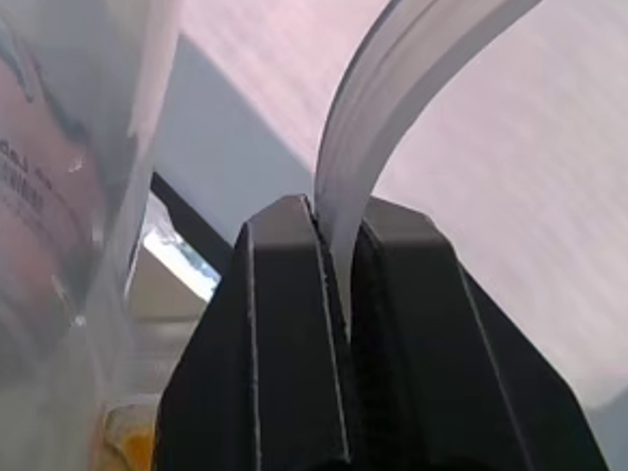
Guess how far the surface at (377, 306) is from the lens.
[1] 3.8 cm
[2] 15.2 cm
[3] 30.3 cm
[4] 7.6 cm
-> 4
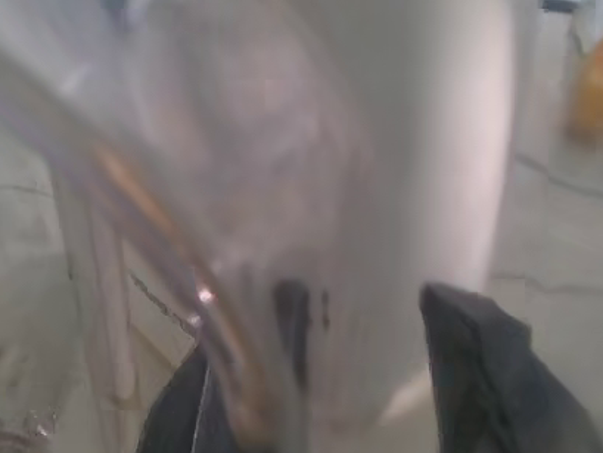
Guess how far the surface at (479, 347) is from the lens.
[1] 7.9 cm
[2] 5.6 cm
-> 1
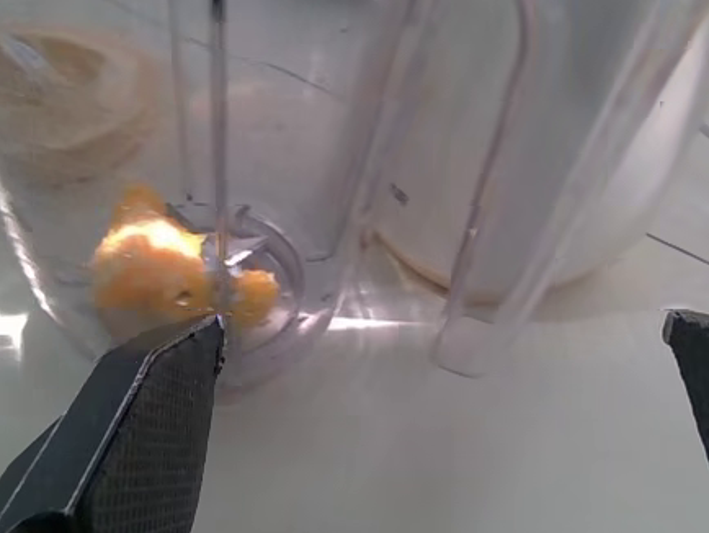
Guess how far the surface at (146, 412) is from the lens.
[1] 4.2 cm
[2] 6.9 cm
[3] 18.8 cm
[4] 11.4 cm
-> 2
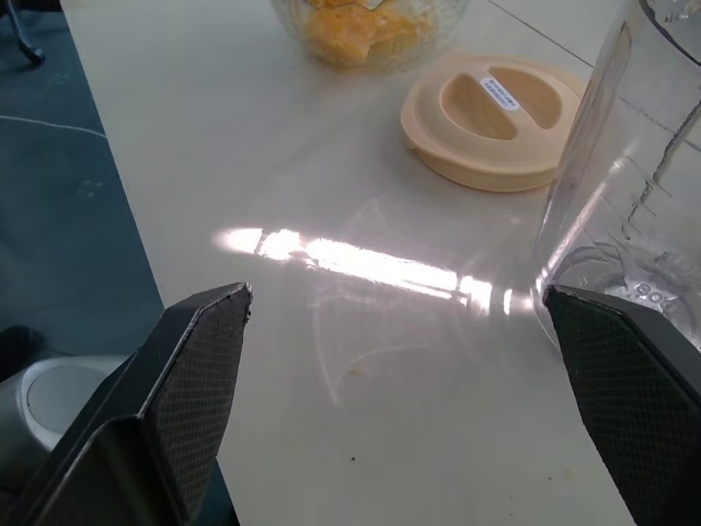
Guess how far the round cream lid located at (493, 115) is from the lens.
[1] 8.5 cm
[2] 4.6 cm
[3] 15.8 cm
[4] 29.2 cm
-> 4
